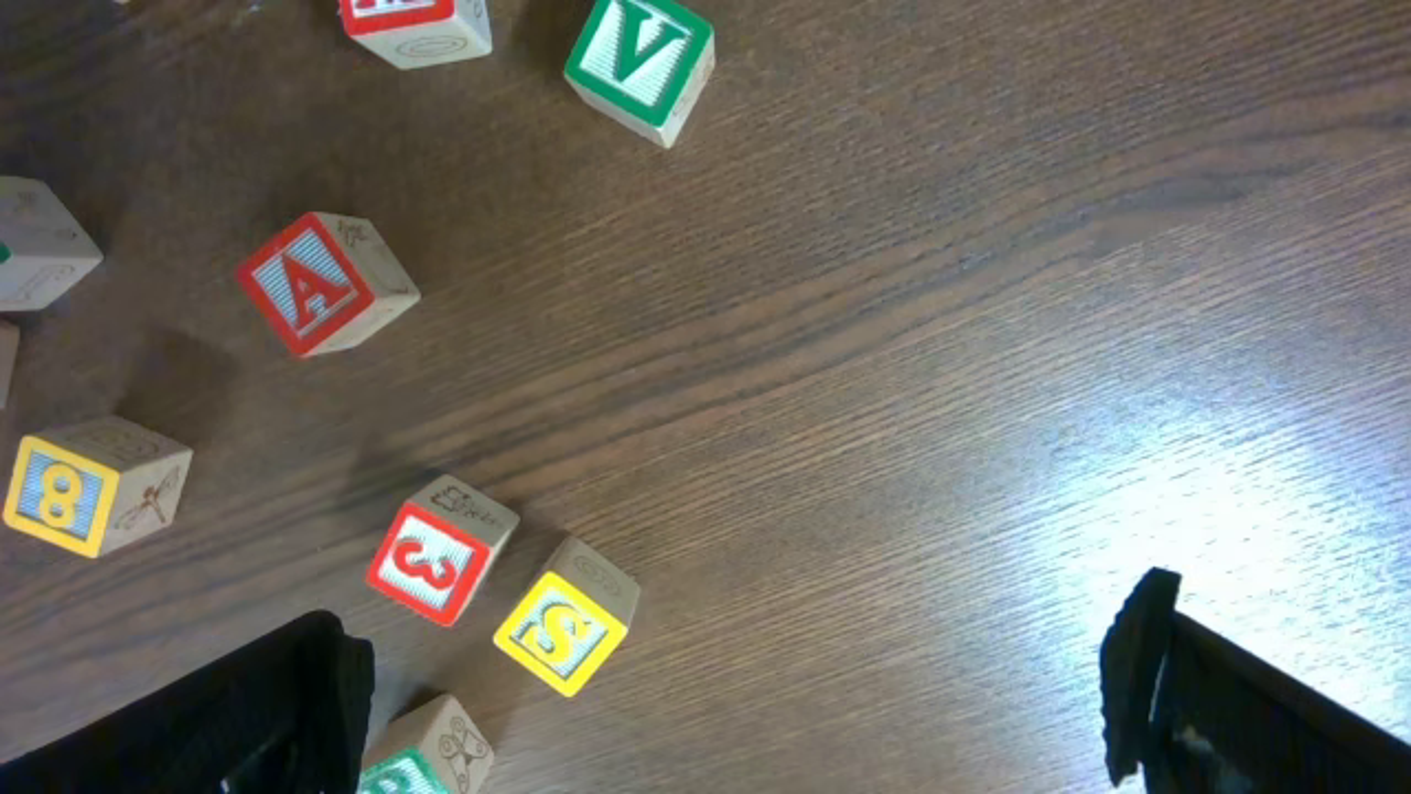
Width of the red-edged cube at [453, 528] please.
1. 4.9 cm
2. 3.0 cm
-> 2.
